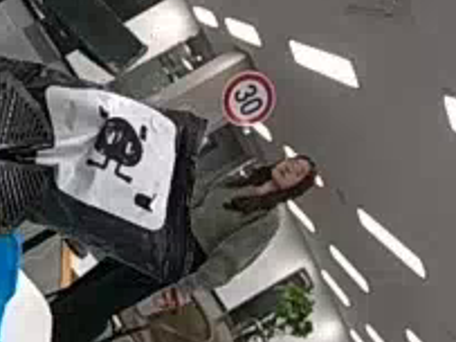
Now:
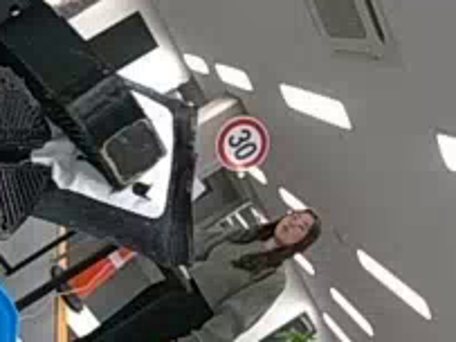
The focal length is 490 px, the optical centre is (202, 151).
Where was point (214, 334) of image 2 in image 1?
[209, 276]
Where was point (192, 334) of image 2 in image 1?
[187, 277]
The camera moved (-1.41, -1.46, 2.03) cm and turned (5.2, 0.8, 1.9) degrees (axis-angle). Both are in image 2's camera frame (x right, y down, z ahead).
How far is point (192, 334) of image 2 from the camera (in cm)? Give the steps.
Same point in image 1: (187, 277)
Lens distortion: small
With the camera's turn undone = (187, 277) rotated by (-5.2, -0.8, -1.9) degrees = (185, 326)
Parallax in y = 326 - 334 = -8 px, too small to triangulate
Depth by eye: about 217.8 cm
